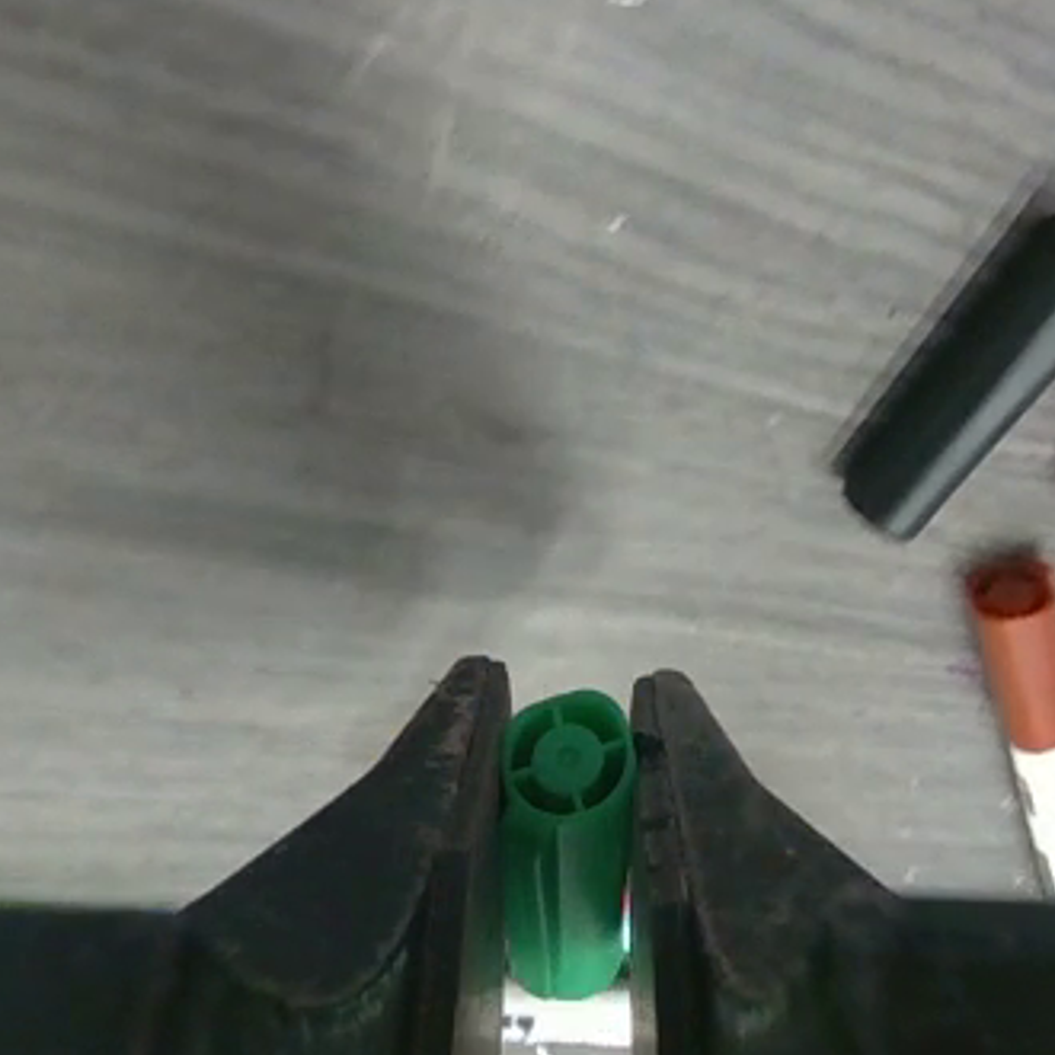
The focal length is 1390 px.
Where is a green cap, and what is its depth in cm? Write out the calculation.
Location: (567, 804)
Endpoints: (561, 996), (571, 696)
Size in pixels = sqrt((571 - 561)**2 + (996 - 696)**2) = 300 px
Actual size ~ 2.8 cm
Depth = focal length * actual size / size in pixels = 1390 * 2.8 / 300 = 13.0 cm
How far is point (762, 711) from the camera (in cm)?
19.7
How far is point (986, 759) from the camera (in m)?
0.233
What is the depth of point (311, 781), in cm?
16.8
